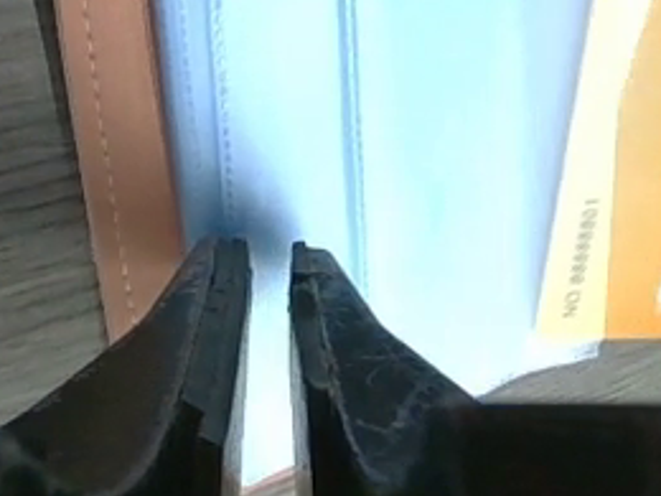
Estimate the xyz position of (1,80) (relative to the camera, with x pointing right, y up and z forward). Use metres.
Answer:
(-0.044, 0.022, 0.129)

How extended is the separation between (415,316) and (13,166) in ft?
0.253

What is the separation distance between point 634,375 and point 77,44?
0.161 m

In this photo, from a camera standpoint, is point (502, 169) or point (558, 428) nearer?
point (558, 428)

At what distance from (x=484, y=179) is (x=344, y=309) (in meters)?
0.068

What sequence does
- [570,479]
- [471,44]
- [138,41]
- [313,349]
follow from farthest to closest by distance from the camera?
1. [471,44]
2. [138,41]
3. [313,349]
4. [570,479]

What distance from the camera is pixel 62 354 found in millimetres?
152

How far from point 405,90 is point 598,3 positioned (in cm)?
4.0

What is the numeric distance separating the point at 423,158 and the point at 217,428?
0.264 feet

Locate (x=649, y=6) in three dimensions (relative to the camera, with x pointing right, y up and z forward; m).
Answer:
(0.054, 0.041, 0.169)

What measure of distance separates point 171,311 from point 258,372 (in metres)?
0.061

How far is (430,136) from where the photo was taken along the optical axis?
16.3 centimetres

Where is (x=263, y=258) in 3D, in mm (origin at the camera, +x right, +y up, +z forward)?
(-11, -1, 156)

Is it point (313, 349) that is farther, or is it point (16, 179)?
point (16, 179)

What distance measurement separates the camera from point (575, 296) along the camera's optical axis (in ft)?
0.632

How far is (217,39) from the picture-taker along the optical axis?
13.6 centimetres

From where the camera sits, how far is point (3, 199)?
0.136 m

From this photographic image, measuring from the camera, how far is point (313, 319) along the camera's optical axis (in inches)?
4.33

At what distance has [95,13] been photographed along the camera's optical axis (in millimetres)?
129

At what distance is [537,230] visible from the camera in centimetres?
18.4

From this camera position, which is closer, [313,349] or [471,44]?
[313,349]

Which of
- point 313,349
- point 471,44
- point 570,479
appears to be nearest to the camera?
point 570,479

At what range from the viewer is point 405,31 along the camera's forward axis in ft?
0.497
